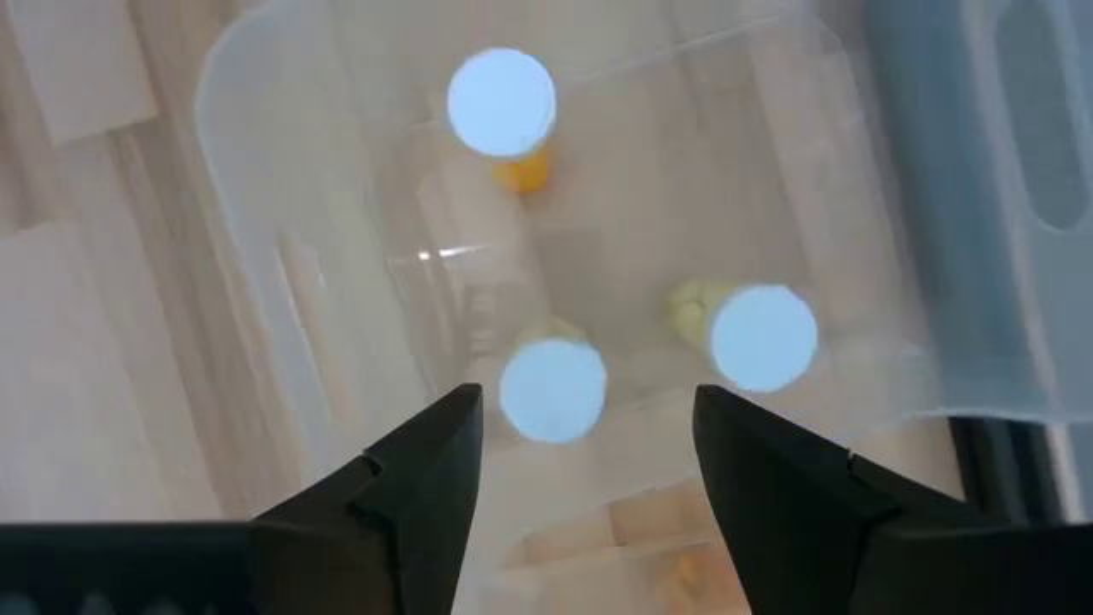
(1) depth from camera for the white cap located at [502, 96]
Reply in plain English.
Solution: The z-distance from the camera to the white cap located at [502, 96] is 13.0 cm.
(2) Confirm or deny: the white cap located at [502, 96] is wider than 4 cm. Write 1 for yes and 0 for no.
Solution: 0
